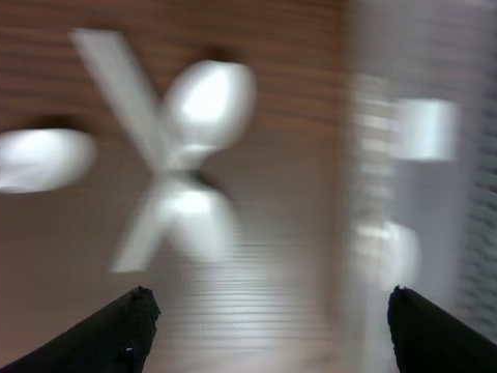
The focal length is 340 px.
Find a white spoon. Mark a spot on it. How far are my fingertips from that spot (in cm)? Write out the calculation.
Where the fingertips would meet: at (264, 305), depth ≈ 9.5 cm
White spoon: at (30, 161), depth ≈ 21.5 cm
Ahead = object depth − fingertip depth = 21.5 − 9.5 = 12.0 cm
Right of the fingertips ≈ -15.2 cm
Down from the fingertips ≈ -5.0 cm
Total distance = √(ahead² + right² + down²) = √(12.0² + (-15.2)² + (-5.0)²) = 20.0 cm
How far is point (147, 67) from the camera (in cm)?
21.8
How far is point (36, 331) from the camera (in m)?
0.256
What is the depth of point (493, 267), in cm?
30.8
